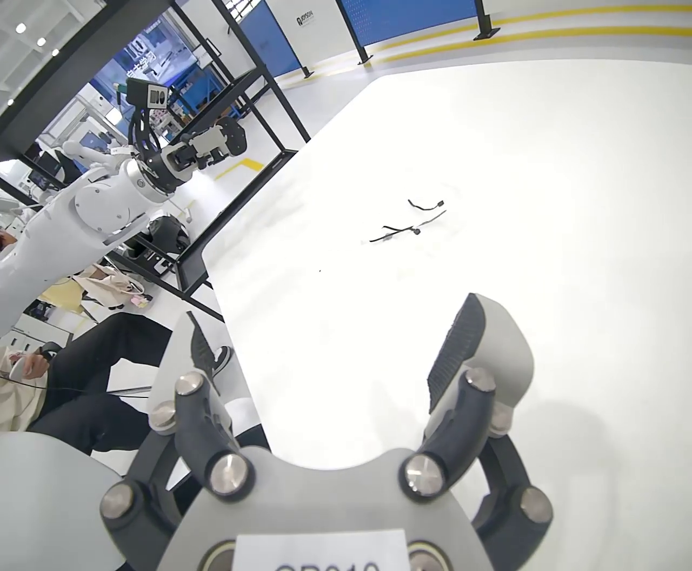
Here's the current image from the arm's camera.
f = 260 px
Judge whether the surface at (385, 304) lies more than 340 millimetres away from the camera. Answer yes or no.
no
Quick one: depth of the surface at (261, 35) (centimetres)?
379 centimetres
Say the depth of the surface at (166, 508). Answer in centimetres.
6 centimetres
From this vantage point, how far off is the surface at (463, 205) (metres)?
0.28 metres
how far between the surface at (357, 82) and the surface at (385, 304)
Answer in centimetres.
326 centimetres
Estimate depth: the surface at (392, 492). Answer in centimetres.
5 centimetres
